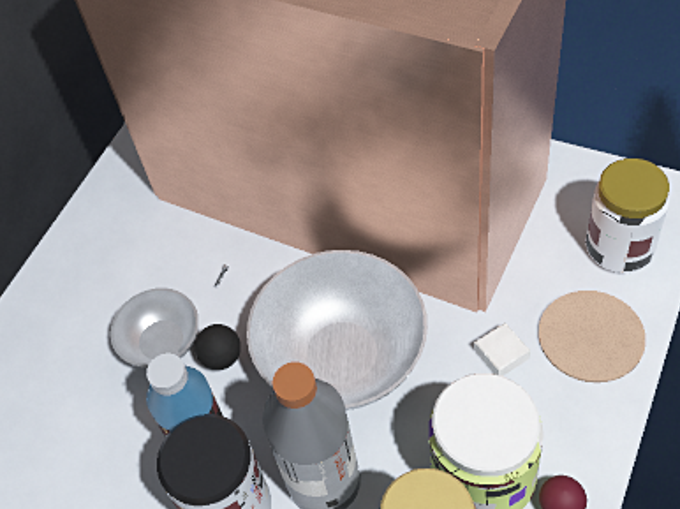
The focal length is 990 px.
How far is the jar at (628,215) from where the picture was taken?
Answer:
86.4 centimeters.
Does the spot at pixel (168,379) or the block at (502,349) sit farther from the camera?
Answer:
The block at (502,349).
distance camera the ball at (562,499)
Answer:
79.0 centimeters.
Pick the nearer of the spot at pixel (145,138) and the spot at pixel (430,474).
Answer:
The spot at pixel (430,474).
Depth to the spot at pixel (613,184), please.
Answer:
87.2 centimeters.
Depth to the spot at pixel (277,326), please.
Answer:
91.7 centimeters.
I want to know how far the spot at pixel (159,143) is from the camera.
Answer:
94.6 centimeters.
